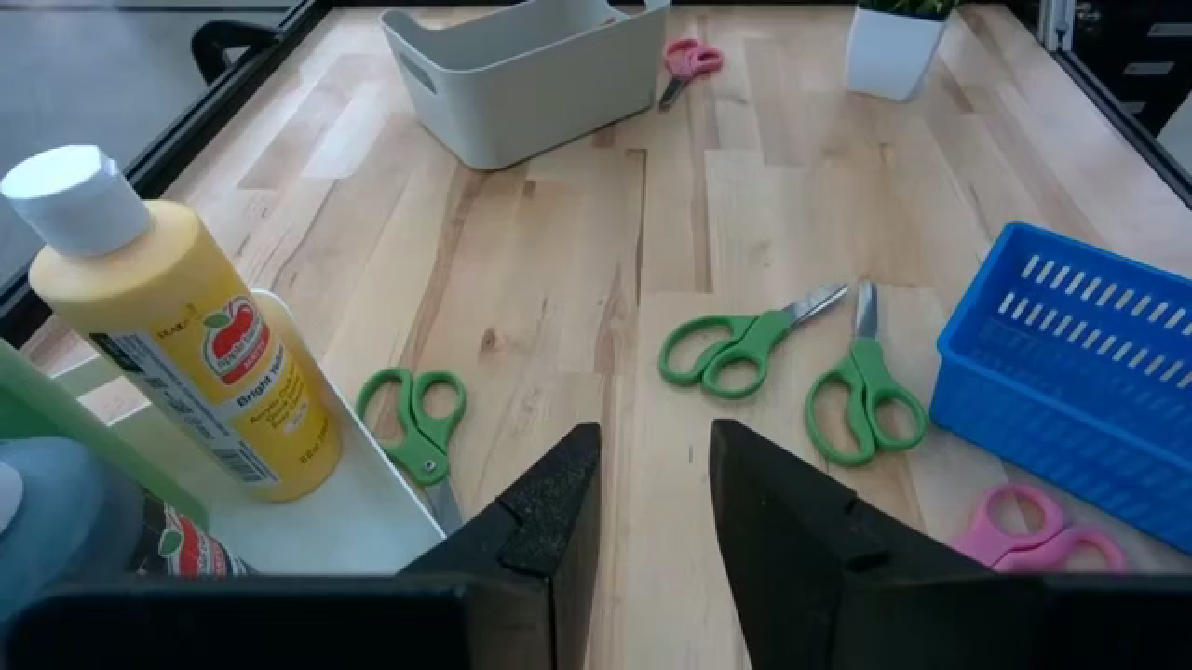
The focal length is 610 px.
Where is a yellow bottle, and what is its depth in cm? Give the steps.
Location: (135, 276)
Opposite edges: (125, 369), (228, 259)
Size in the image = sqrt((228 - 125)^2 + (369 - 259)^2) = 151 px
Physical size: about 4.7 cm
Depth = focal length * physical size / size in the image = 610 * 4.7 / 151 = 19.0 cm
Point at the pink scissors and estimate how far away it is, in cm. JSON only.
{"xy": [1032, 551], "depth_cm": 25.1}
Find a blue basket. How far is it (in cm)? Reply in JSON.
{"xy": [1066, 341], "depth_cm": 31.6}
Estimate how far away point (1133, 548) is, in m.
0.25
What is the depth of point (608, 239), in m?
0.40
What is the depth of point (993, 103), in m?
0.49
